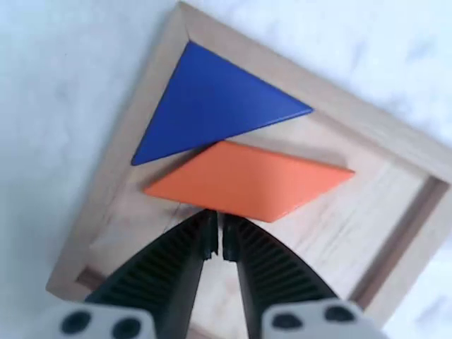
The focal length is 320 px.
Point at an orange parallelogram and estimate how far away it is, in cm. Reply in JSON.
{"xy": [251, 180], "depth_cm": 12.7}
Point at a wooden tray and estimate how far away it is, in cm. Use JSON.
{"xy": [114, 170], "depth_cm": 13.3}
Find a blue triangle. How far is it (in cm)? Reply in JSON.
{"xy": [212, 106], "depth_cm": 12.4}
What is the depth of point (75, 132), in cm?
13.2
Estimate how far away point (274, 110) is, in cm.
12.3
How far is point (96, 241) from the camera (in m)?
0.141
